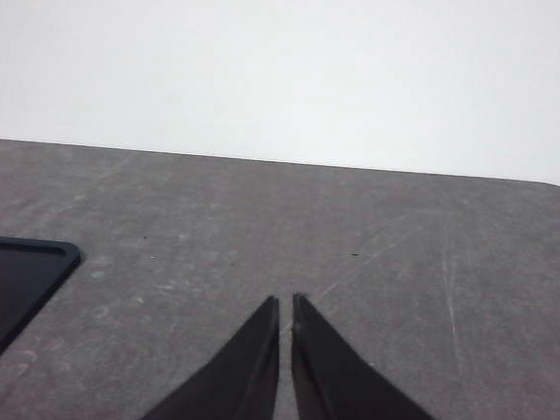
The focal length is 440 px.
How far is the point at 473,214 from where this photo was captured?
0.59 meters

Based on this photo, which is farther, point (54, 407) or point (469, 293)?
point (469, 293)

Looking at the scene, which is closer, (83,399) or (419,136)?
(83,399)

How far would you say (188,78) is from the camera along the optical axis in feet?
2.26

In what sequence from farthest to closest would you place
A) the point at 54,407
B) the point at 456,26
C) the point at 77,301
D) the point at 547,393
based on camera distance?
1. the point at 456,26
2. the point at 77,301
3. the point at 547,393
4. the point at 54,407

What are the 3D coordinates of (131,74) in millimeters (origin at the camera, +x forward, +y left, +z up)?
(690, 229, 211)

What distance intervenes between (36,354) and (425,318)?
11.97 inches

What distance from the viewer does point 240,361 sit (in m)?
0.09

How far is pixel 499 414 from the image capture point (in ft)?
0.97

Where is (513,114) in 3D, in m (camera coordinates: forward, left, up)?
(0.688, -0.363, 0.149)

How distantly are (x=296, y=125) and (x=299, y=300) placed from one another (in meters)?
0.61

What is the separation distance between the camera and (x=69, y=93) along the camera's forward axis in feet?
2.32

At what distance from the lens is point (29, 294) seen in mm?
372

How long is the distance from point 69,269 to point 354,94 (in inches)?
18.75

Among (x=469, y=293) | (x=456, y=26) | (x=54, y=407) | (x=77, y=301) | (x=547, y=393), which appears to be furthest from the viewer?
(x=456, y=26)

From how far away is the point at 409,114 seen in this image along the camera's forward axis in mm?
696

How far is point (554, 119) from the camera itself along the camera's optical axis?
0.69 metres

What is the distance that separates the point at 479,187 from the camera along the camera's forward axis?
0.69 m

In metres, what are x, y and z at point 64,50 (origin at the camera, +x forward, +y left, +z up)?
(0.680, 0.328, 0.243)

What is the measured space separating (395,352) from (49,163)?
56.3 centimetres

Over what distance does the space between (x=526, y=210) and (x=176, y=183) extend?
492 millimetres

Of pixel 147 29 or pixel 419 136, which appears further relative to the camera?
pixel 419 136

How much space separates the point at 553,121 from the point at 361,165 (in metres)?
0.30
